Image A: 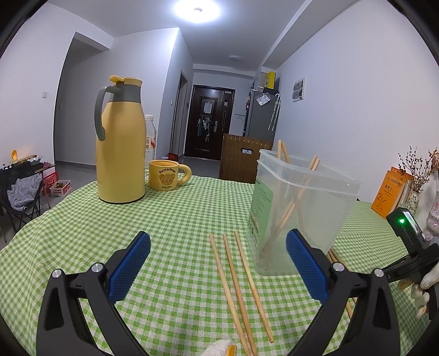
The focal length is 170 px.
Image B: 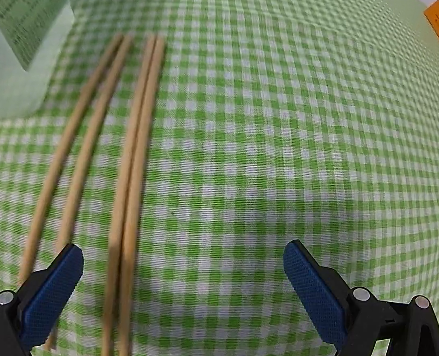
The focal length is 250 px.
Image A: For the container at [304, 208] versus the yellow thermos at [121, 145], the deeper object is the yellow thermos.
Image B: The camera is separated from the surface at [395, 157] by 23.8 centimetres.
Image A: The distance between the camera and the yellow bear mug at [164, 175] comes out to 48.7 centimetres.
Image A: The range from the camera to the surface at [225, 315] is 16.3 centimetres.
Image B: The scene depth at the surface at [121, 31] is 23.1 centimetres.
